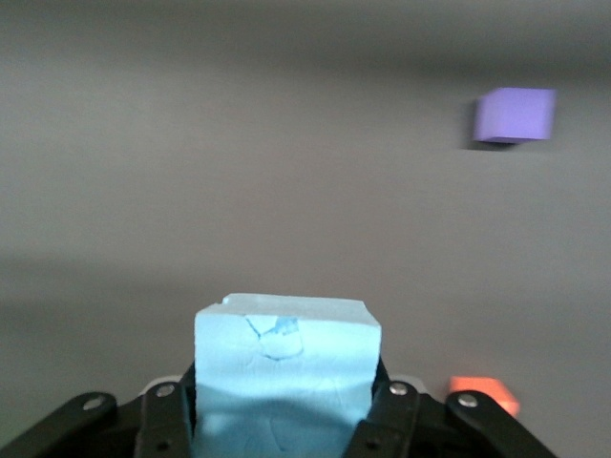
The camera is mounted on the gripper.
Input: What distance is the surface at (560, 416) from the camera at? In mm, please. Leave out the unit.
Output: 559
Input: Depth of the surface at (258, 205) from the viewer? In mm, please. Leave out the unit.
Output: 544
Input: For this image, determine the depth of the surface at (334, 184). In mm, please. Leave out the unit.
Output: 534
Input: What's the depth of the surface at (23, 90) in this frame? In mm, please. Leave out the unit.
Output: 540
Input: What depth does the camera see the surface at (557, 402) at? In mm, please. Leave out the unit.
Output: 557
